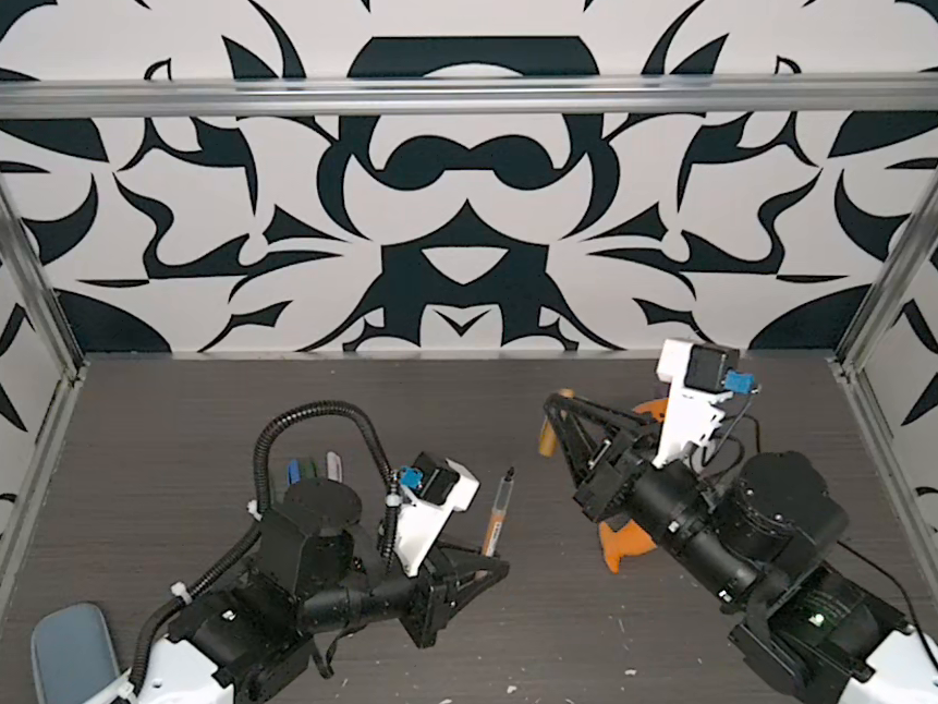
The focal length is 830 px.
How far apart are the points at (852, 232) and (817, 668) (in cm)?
82.7
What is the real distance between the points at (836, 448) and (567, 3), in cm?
69.0
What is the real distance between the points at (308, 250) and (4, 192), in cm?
39.4
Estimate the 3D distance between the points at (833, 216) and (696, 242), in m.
0.179
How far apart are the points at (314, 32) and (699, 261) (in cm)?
60.6
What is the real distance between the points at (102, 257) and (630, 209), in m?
0.732
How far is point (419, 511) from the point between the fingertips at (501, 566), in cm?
12.5
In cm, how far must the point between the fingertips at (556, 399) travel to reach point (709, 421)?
12.7
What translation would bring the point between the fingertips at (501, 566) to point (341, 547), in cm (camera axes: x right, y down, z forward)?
-12.6, -3.3, -13.8
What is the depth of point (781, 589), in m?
0.527
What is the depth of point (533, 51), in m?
0.951
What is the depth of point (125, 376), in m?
1.251
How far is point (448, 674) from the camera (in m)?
0.927
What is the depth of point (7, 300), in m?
1.162
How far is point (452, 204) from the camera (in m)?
1.106
